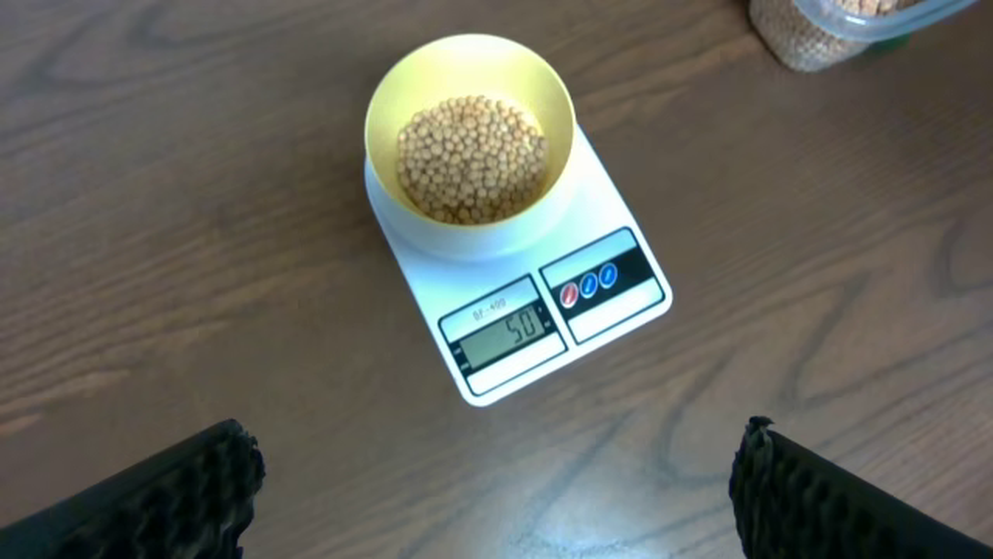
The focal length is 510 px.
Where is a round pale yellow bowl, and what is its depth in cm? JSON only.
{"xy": [467, 64], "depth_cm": 30.8}
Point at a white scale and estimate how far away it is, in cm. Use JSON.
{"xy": [525, 309], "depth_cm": 32.4}
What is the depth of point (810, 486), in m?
0.073
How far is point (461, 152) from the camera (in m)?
0.313
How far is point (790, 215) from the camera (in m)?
0.357
